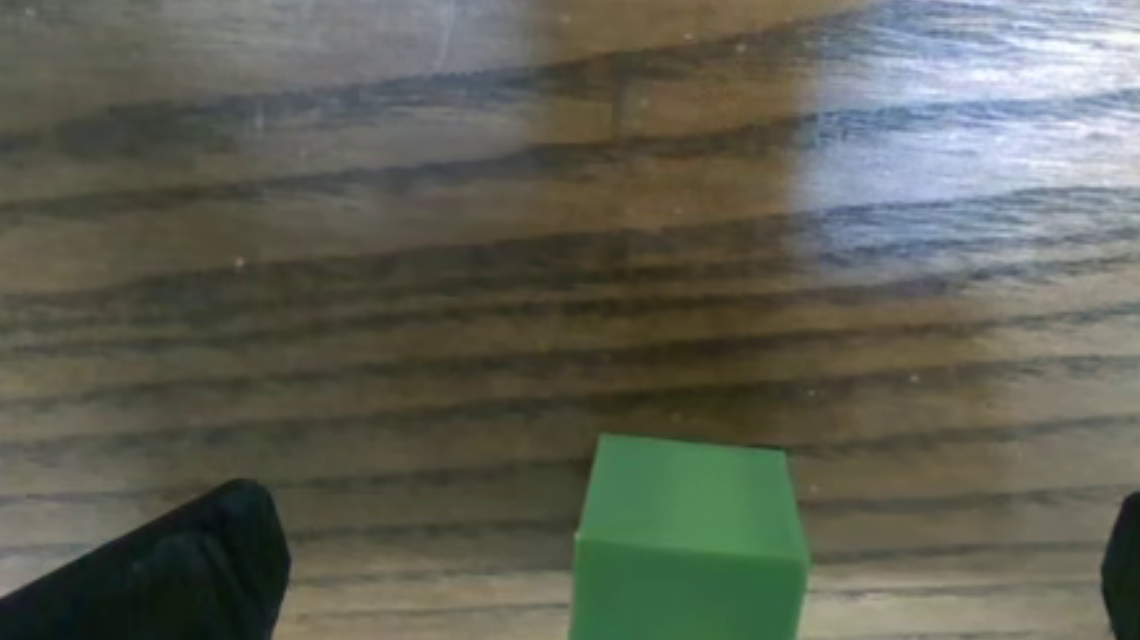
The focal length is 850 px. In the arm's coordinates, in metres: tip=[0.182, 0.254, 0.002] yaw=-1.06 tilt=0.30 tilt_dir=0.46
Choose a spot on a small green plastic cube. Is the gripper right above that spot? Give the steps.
Small green plastic cube: at (691, 560)
Going straight down, the gripper lands at: (693, 535)
Offset right in the picture: about 0.000 m
Offset up in the picture: about -0.001 m
Picture right, in the arm's axes = (cos(yaw), sin(yaw)) = (cos(-1.06), sin(-1.06)) = (0.489, -0.872)
Picture up, in the arm's axes = (-sin(yaw), cos(yaw)) = (0.872, 0.489)
Move = offset right * picture right + offset up * picture up = 0.000 * (0.489, -0.872) + (-0.001) * (0.872, 0.489) = (-0.001, 0.000) m
Goal = tip + move = (0.182, 0.254) + (-0.001, 0.000) = (0.181, 0.254) m
Length of the move = sqrt((-0.001)^2 + 0.000^2) = 0.001 m
Lined up (within 0.02 m)? 0.001 < 0.02, so yes
